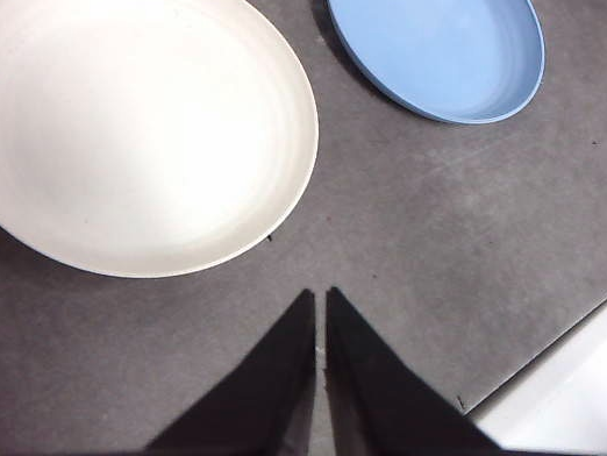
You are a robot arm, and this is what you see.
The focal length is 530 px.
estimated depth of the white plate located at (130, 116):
31.9 centimeters.
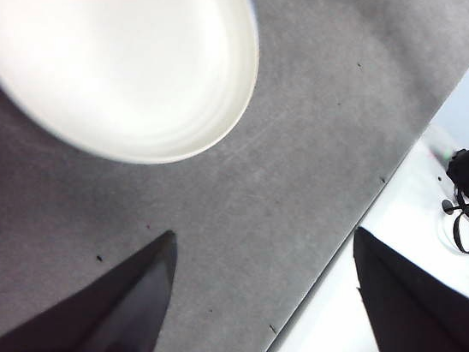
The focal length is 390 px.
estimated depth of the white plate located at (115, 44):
29.3 centimeters.
